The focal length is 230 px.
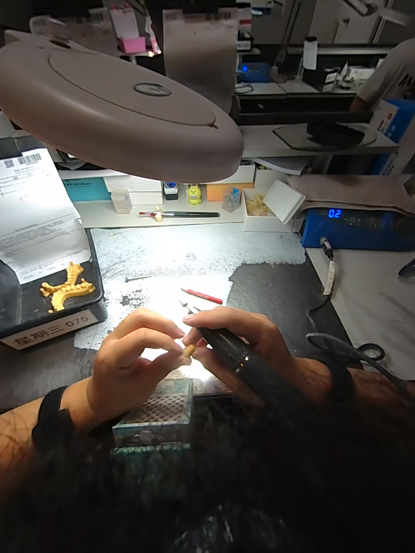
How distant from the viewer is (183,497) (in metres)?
0.26

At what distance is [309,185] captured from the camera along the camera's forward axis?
48.8 cm

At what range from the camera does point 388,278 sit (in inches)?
17.25

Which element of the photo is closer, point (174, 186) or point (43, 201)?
point (43, 201)

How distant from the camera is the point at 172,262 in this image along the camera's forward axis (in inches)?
18.14

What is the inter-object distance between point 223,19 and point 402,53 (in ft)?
3.90

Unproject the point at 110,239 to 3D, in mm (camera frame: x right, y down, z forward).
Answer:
(-217, -81, 508)

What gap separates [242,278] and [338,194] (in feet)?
0.88

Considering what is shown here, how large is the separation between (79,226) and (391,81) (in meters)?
1.60

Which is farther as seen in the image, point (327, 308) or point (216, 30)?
point (216, 30)

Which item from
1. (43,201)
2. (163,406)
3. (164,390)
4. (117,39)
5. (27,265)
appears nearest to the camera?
(163,406)

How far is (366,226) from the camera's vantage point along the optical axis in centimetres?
46.1

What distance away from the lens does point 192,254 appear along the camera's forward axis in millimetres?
472

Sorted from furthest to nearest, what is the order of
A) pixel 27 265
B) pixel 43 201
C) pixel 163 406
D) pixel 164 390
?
pixel 27 265 > pixel 43 201 > pixel 164 390 > pixel 163 406

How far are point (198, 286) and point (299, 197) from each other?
0.826ft

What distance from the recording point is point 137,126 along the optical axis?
0.553ft

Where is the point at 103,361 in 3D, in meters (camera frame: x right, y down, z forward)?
(-0.102, 0.083, 0.224)

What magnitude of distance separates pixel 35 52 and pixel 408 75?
1613 millimetres

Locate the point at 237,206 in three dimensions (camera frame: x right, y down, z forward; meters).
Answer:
(0.076, -0.176, 0.577)

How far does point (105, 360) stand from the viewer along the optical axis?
224 millimetres

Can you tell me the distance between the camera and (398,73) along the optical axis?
3.600 feet

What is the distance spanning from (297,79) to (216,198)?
5.621ft

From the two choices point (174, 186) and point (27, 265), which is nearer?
point (27, 265)
